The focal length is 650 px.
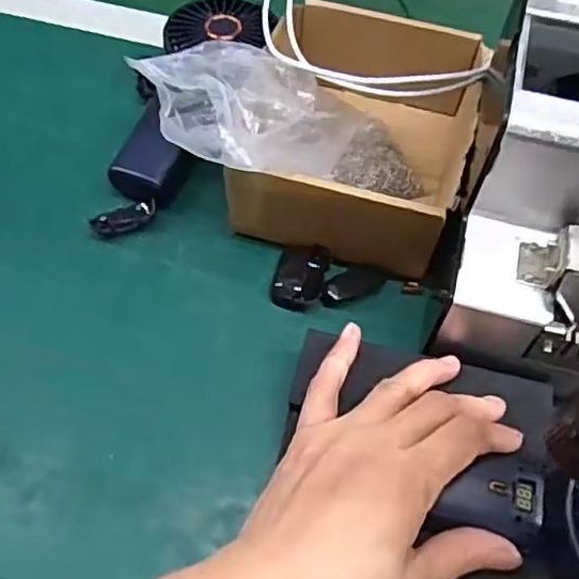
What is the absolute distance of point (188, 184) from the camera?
43.6 centimetres

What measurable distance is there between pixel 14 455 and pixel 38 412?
0.084ft

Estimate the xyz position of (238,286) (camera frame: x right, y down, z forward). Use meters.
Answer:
(-0.033, -0.002, 0.415)

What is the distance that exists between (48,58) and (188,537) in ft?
1.329

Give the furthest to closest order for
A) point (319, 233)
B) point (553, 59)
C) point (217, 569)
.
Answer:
point (319, 233) → point (553, 59) → point (217, 569)

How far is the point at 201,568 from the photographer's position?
0.273 metres

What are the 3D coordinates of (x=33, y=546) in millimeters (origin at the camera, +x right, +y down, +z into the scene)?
(-132, 132, 335)

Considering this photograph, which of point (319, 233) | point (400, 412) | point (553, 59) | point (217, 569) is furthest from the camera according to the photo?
point (319, 233)

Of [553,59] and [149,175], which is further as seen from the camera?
[149,175]

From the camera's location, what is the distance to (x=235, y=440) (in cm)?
36.5

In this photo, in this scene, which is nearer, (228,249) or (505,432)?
(505,432)

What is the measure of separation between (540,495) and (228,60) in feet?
0.983

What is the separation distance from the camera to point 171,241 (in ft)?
1.407

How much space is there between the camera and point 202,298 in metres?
0.409

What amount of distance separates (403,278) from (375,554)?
7.92 inches

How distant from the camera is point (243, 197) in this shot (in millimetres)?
400

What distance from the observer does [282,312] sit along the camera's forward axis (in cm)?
40.7

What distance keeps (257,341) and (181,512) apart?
107 mm

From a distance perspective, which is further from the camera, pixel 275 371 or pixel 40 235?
pixel 40 235

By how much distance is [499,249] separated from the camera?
1.096ft

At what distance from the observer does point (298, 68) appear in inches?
16.27

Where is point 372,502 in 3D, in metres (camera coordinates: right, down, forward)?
(0.034, 0.087, 0.265)

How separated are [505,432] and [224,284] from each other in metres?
0.192
